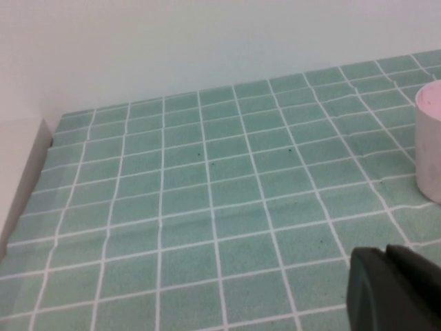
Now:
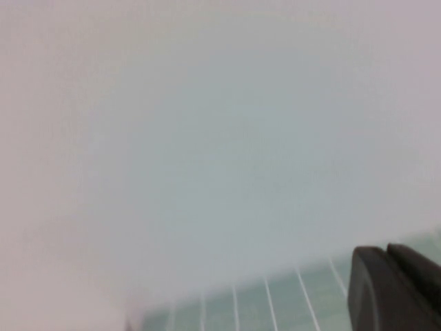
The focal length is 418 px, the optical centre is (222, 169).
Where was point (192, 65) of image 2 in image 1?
out of view
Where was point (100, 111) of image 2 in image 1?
out of view
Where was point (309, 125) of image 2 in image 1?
out of view
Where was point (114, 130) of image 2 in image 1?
out of view
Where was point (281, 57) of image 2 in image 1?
out of view
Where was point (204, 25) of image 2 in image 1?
out of view
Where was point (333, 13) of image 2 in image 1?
out of view
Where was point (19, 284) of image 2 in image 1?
out of view
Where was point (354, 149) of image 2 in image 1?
out of view
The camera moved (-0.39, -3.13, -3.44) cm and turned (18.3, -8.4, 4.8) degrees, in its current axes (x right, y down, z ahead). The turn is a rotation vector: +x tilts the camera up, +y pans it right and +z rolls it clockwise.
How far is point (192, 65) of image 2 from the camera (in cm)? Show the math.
Match in image 1: out of view, so can't triangulate
Estimated depth: about 35.3 cm
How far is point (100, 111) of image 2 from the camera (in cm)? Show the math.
Match in image 1: out of view, so can't triangulate
Estimated depth: about 37.1 cm
